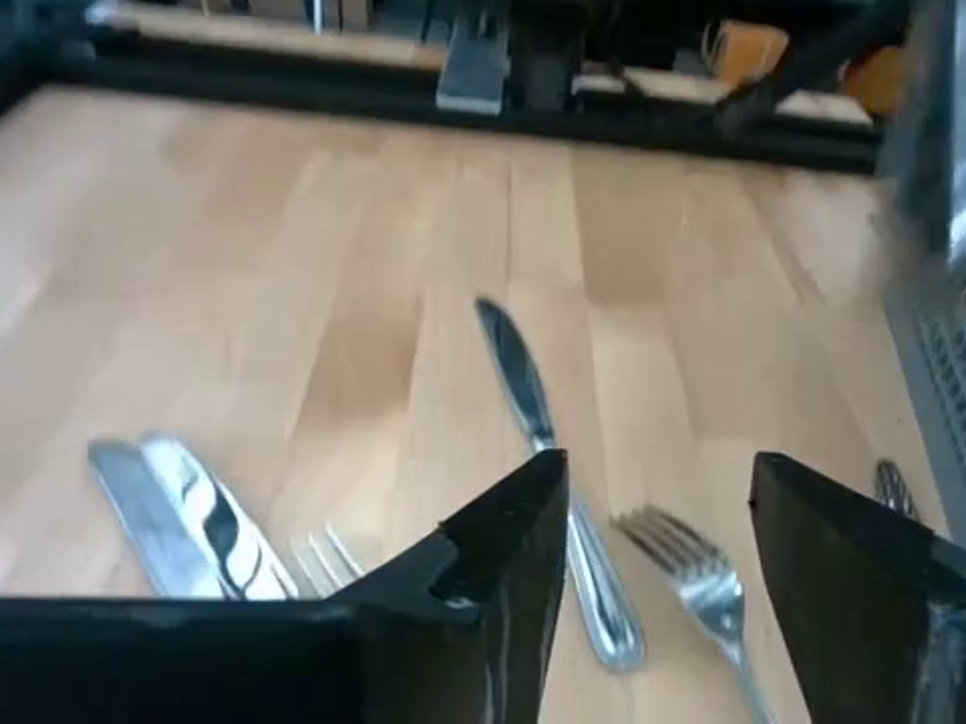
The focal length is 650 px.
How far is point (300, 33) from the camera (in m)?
0.58
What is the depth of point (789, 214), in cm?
49.9
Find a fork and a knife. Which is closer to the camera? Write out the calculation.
Fork: at (687, 564), depth ≈ 25.9 cm
Knife: at (526, 393), depth ≈ 32.3 cm
Comparison: 25.9 < 32.3
Answer: fork
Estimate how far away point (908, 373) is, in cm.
37.7
